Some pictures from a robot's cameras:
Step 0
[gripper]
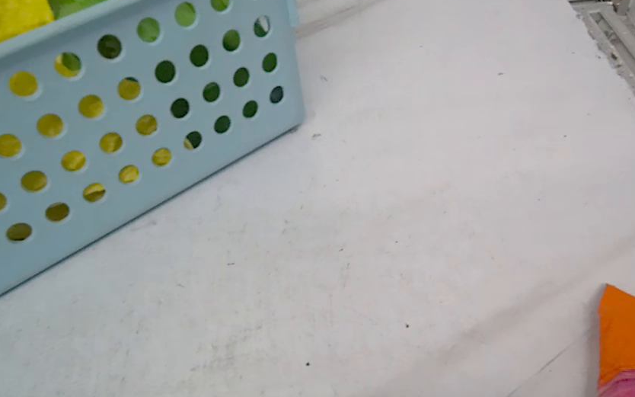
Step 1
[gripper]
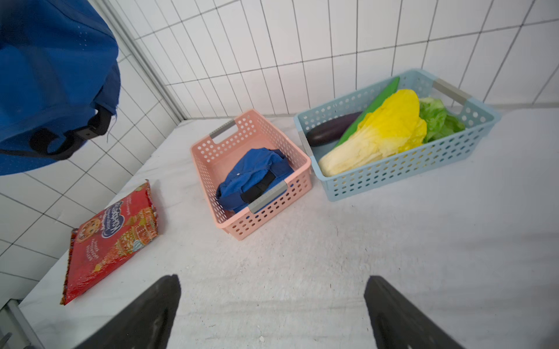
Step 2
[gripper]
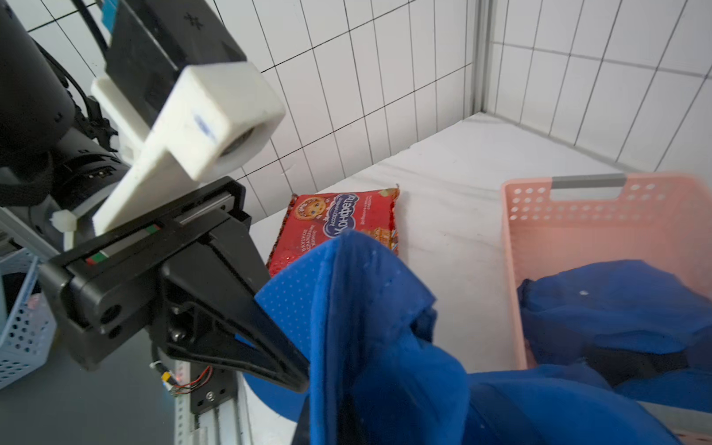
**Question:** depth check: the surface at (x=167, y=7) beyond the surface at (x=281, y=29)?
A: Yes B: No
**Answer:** B

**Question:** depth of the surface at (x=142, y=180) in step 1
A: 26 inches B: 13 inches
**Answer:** A

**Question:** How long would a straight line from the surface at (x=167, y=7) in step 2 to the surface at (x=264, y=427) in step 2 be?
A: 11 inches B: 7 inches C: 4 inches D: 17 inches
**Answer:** D

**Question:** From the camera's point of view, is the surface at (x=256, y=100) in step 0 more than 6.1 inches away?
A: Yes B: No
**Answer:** A

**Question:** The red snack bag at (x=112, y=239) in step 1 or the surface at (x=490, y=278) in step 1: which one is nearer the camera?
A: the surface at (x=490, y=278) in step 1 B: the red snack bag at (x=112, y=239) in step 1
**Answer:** A

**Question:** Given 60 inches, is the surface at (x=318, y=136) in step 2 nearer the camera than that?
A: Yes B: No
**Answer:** A

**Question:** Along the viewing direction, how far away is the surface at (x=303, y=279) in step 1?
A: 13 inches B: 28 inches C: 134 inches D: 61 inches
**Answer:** A

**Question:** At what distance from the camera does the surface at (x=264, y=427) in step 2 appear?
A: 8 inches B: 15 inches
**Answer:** B

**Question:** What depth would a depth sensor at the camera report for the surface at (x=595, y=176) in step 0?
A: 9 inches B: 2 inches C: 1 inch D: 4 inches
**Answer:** A

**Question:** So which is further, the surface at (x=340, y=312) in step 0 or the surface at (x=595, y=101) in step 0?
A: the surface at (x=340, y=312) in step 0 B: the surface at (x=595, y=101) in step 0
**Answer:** B

